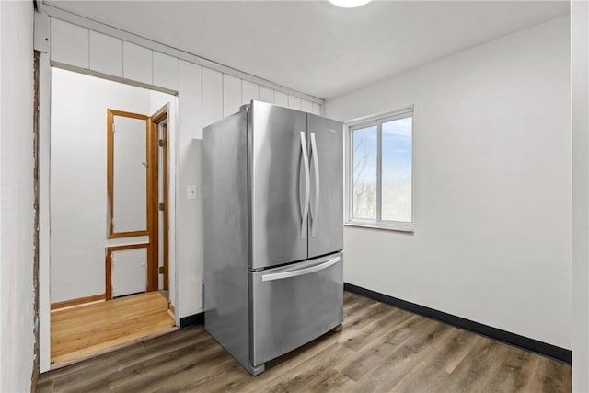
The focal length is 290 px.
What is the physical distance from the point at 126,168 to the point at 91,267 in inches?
44.5

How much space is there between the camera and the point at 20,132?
3.53 feet

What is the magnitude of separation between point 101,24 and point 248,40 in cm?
104

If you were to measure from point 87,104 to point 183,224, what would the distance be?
1.84 metres

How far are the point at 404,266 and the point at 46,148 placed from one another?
10.1 feet

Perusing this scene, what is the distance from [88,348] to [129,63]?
2179 mm

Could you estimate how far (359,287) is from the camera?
3318 mm

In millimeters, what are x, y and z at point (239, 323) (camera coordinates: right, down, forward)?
(-382, 886, 1996)

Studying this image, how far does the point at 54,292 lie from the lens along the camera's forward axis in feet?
9.36

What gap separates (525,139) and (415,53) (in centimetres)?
111

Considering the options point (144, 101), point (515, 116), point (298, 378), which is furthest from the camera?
point (144, 101)

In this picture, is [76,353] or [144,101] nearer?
[76,353]

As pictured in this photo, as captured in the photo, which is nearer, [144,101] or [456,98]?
[456,98]

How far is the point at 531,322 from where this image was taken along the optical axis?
2.12m

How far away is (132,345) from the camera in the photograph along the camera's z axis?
2.23m

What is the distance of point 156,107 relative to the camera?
328cm

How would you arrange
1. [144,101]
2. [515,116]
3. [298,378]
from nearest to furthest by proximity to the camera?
1. [298,378]
2. [515,116]
3. [144,101]

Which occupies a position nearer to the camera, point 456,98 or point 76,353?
point 76,353

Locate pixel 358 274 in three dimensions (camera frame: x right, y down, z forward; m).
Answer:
(0.74, 0.91, 3.33)

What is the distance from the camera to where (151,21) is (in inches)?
79.4

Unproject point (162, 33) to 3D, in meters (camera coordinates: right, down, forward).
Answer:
(-1.00, -1.23, 2.16)

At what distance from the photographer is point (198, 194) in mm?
2588

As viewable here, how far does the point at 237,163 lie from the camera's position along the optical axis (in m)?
2.02
